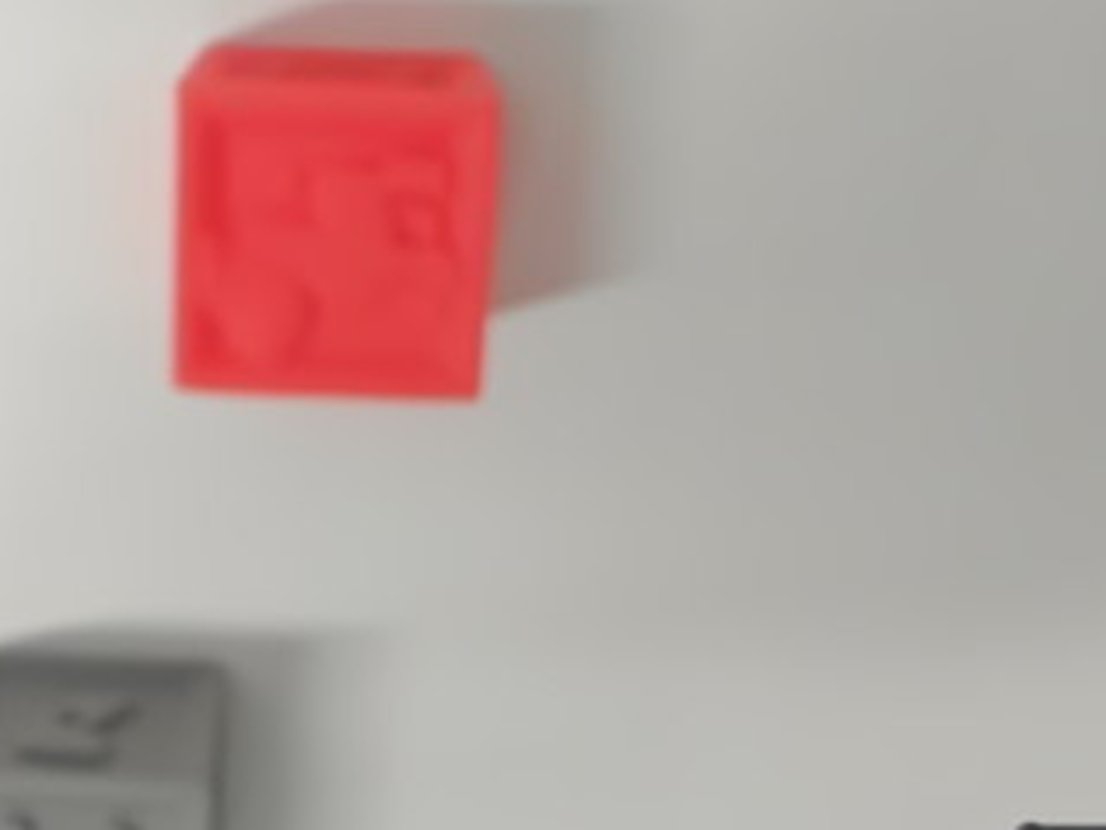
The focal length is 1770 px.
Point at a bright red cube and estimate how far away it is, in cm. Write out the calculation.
Pixel: (341, 169)
Edges: (180, 217), (492, 225)
Apparent span = √((492 − 180)² + (225 − 217)²) = 312 px
Real span ≈ 5.3 cm
Depth = focal length × real span / apparent span = 1770 × 5.3 / 312 = 30.1 cm
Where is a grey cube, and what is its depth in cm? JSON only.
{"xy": [68, 789], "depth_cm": 32.9}
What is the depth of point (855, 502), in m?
0.37
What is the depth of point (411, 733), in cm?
38.3
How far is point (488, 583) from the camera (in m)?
0.37
